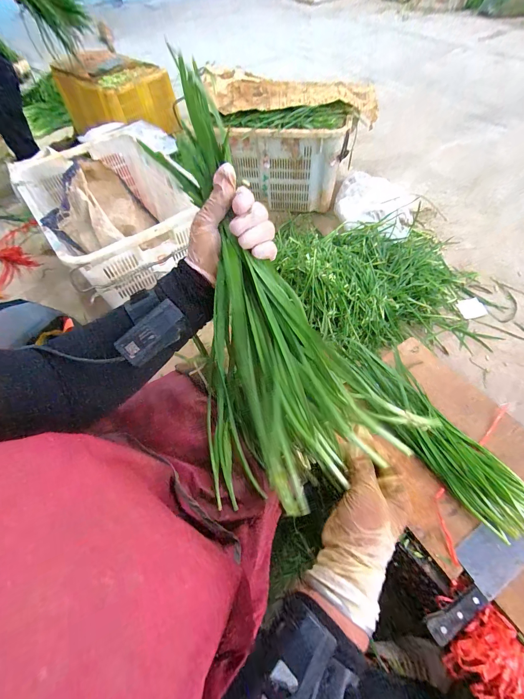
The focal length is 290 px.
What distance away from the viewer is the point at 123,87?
129.7cm

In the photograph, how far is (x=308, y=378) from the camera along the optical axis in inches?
12.39

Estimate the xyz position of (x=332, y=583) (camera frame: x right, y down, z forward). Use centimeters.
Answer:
(6.0, 19.9, 24.6)

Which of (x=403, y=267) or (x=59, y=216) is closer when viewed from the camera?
(x=59, y=216)

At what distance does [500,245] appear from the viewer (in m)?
1.189

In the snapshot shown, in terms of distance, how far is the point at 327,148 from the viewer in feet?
3.534

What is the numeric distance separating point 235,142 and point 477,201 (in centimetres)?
113.3

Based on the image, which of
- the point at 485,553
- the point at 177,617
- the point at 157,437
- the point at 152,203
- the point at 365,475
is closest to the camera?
the point at 177,617

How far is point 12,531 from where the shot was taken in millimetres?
157

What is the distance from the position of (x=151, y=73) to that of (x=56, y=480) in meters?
1.746

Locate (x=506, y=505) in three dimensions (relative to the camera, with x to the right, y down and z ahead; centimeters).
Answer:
(38.4, 24.5, 45.5)

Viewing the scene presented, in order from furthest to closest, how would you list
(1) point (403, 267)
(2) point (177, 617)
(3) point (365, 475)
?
1. (1) point (403, 267)
2. (3) point (365, 475)
3. (2) point (177, 617)

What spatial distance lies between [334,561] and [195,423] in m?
0.212

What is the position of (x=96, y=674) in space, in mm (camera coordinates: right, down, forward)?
(-88, 173, 155)

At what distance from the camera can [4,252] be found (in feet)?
4.084

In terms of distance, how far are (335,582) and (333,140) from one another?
1.268 m

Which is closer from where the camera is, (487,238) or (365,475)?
(365,475)

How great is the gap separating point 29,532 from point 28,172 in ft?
4.330

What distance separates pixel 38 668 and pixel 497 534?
58.5cm

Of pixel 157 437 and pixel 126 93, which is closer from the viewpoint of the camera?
pixel 157 437

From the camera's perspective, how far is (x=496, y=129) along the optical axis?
1.699m

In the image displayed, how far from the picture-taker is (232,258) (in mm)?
301

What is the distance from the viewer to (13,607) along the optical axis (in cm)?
14.4
